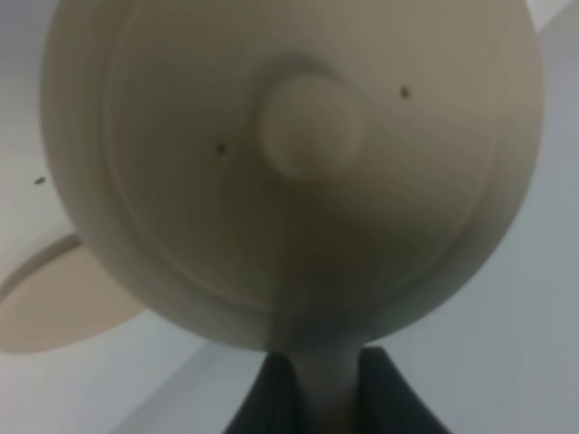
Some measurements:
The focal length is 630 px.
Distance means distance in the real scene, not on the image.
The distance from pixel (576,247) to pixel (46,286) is 36 cm.
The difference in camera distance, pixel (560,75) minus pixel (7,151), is 23 cm.
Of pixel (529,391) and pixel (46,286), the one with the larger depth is pixel (529,391).
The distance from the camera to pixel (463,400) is 51 cm.
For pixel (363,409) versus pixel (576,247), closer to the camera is pixel (363,409).
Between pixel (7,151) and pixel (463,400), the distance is 41 cm.
